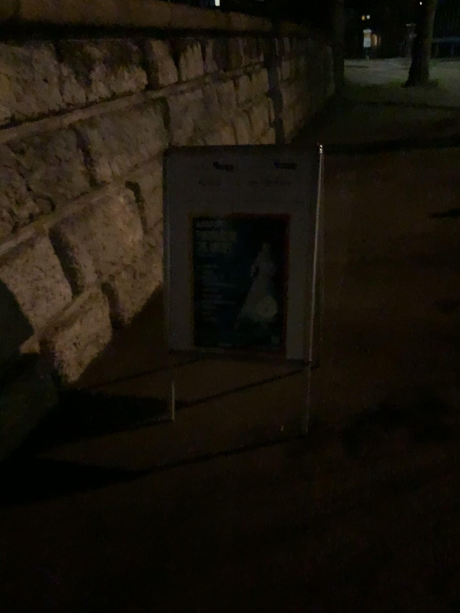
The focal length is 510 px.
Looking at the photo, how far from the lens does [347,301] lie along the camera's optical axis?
11.2 feet

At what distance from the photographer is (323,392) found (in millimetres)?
2471

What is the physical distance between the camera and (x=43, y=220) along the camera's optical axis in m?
2.43

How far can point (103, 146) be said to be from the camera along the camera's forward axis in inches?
121

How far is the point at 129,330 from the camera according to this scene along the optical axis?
10.6ft

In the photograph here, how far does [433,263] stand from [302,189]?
7.74 feet

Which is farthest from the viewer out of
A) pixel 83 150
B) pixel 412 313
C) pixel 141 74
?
pixel 141 74

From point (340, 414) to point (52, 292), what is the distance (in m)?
1.49

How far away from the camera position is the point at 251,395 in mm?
2482

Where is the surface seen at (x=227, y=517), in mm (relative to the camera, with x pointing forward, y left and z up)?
(1803, 5, -764)

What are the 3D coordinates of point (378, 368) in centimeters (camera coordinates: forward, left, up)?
(264, -77, -36)

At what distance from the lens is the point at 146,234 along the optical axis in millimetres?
3686

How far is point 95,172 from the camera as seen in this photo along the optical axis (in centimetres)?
298

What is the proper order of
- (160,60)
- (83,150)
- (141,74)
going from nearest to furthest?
(83,150) < (141,74) < (160,60)

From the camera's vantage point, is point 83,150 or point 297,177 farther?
point 83,150

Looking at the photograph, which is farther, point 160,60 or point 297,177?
point 160,60

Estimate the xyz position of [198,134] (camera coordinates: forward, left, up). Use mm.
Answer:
(4855, 285, 1568)

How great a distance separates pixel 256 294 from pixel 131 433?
829mm

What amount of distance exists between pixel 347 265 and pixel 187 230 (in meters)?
2.20

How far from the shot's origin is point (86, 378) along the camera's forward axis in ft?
8.88

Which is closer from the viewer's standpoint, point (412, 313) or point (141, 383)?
point (141, 383)

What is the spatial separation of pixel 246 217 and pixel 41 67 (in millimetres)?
1285

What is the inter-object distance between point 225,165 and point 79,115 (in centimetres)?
118
